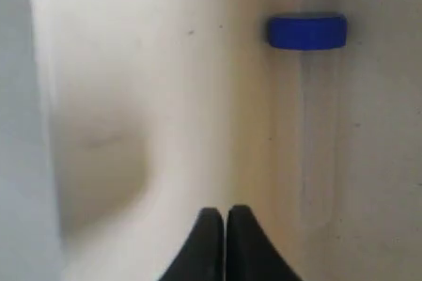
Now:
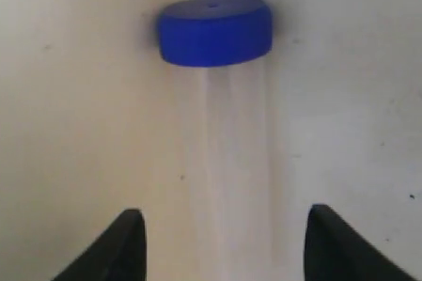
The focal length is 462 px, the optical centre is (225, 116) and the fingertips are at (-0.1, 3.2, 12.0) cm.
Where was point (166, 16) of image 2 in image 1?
[276, 18]
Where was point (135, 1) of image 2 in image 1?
[258, 8]
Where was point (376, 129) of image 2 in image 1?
[414, 100]
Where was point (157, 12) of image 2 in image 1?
[269, 17]
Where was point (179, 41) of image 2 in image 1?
[289, 33]
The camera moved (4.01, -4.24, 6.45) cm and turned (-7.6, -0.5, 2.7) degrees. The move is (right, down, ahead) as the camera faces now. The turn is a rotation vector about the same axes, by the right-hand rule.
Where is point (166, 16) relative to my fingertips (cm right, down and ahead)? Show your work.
In image 1: (276, 18)
Lens distortion: small
Corrected for the turn = (276, 18) rotated by (7.6, 0.5, -2.7) degrees = (276, -51)
Shift in x = 276 - 166 = 110 px
Pixels from centre = 276 - 225 = 51 px
Depth = (focal length * move right - pixels from centre * move ahead) / shift = (462 * 4.01 - 51 * 6.45) / 110 = (1852.62 - 328.95) / 110 = 1523.67 / 110 = 13.9 cm
Right of the camera = (x - centre x) * depth / focal length = (166 - 225) * 13.9 / 462 = -1.8 cm
Down from the camera = (y - centre y) * depth / focal length = (16 - 116) * 13.9 / 462 = -3.0 cm
From the fingertips = (right, down, depth) - fingertips = (-1.8, -3.0, 13.9) - (-0.1, 3.2, 12.0) = (-1.7, -6.2, 1.9) cm
Would the fingertips close on that exact spot? no
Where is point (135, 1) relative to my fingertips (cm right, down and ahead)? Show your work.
In image 1: (258, 8)
Lens distortion: small
Corrected for the turn = (258, 8) rotated by (7.6, 0.5, -2.7) degrees = (257, -61)
Shift in x = 257 - 135 = 122 px
Pixels from centre = 257 - 225 = 32 px
Depth = (focal length * move right - pixels from centre * move ahead) / shift = (462 * 4.01 - 32 * 6.45) / 122 = (1852.62 - 206.4) / 122 = 1646.22 / 122 = 13.5 cm
Right of the camera = (x - centre x) * depth / focal length = (135 - 225) * 13.5 / 462 = -2.6 cm
Down from the camera = (y - centre y) * depth / focal length = (1 - 116) * 13.5 / 462 = -3.4 cm
From the fingertips = (right, down, depth) - fingertips = (-2.6, -3.4, 13.5) - (-0.1, 3.2, 12.0) = (-2.5, -6.6, 1.5) cm
Would the fingertips close on that exact spot? no
